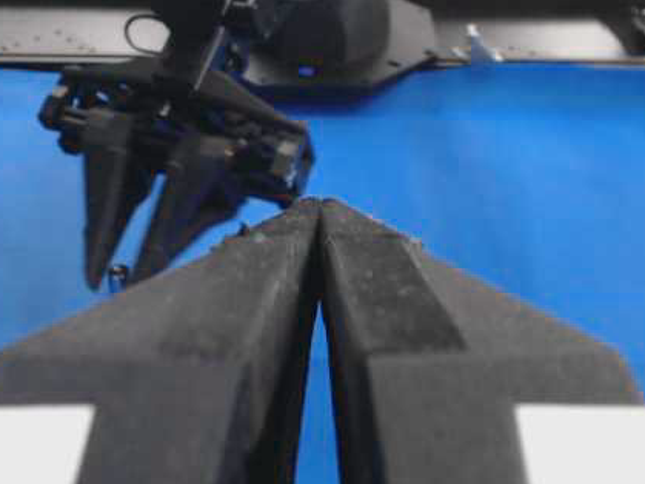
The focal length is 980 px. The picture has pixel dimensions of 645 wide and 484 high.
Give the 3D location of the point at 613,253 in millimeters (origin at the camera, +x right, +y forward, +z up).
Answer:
(183, 621, -7)

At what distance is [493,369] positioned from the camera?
0.202 ft

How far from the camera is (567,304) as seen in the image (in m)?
0.579

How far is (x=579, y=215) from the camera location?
0.652 metres

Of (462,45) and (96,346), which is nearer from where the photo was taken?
(96,346)

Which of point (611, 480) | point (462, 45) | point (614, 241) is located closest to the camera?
point (611, 480)

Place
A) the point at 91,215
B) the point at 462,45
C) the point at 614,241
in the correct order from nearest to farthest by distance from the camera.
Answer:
the point at 91,215
the point at 614,241
the point at 462,45

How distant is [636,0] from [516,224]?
0.392 metres

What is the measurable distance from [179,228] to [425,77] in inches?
16.12

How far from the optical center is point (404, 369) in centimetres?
6.1

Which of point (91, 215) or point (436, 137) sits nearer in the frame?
point (91, 215)

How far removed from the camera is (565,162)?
0.703 metres

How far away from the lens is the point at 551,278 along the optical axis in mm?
597

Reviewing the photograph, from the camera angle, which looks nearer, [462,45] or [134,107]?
[134,107]

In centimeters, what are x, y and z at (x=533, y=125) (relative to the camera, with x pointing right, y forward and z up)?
(16.1, 74.6, 8.9)

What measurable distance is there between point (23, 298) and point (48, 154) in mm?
157

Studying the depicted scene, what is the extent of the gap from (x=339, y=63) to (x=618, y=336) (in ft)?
1.044

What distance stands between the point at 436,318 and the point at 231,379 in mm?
19

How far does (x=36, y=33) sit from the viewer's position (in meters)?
0.834

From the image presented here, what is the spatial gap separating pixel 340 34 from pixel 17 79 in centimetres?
26.2

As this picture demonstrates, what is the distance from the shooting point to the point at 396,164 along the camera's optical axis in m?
0.695

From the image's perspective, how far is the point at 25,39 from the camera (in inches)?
32.43

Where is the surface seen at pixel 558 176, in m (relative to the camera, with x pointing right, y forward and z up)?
(0.165, 0.689, 0.046)
